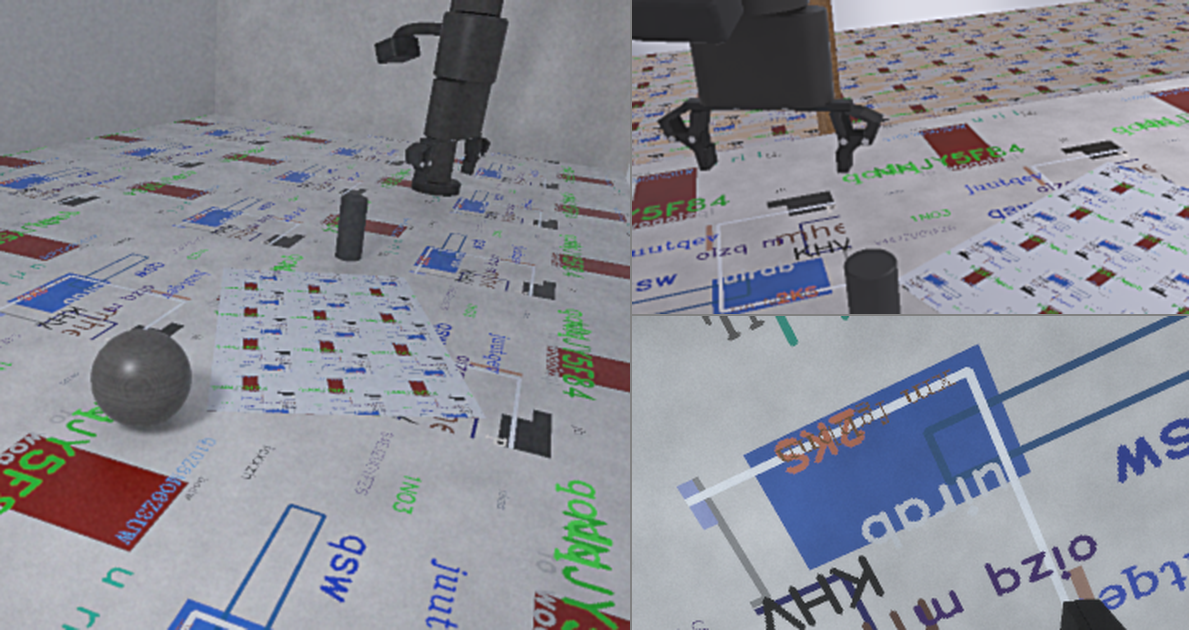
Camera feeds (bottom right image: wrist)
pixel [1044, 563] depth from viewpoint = 26.8 centimetres.
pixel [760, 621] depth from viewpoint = 26.3 centimetres.
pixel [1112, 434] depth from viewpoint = 25.2 centimetres.
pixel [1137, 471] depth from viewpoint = 25.8 centimetres.
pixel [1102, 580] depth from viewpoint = 27.4 centimetres.
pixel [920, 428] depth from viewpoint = 24.1 centimetres.
